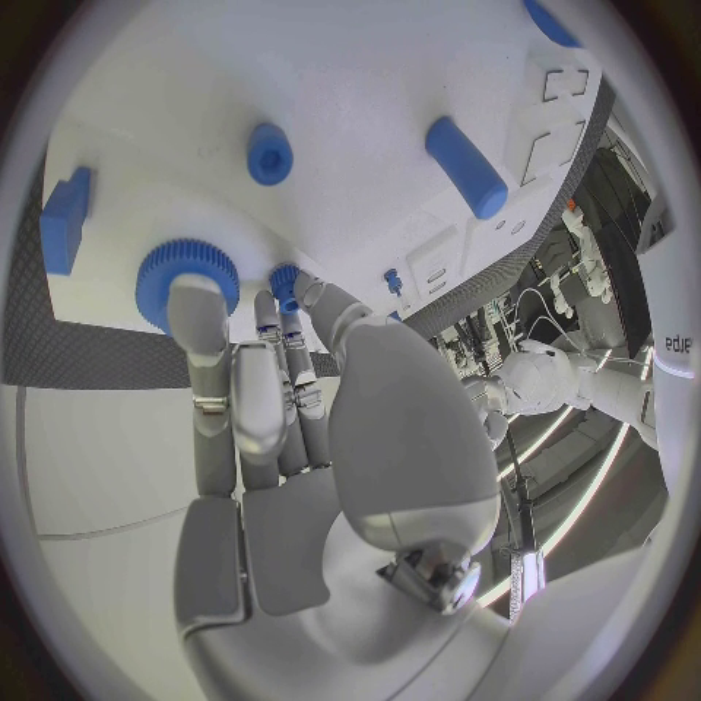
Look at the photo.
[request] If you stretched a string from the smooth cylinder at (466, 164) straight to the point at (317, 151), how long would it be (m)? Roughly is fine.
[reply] About 0.06m
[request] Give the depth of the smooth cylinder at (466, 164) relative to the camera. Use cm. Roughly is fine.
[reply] About 5cm
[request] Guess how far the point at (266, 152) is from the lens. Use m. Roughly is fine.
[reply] About 0.04m
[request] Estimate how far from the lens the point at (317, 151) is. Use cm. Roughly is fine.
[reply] About 7cm
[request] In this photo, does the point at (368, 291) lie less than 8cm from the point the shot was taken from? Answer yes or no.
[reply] No
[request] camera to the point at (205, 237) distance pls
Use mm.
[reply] About 79mm
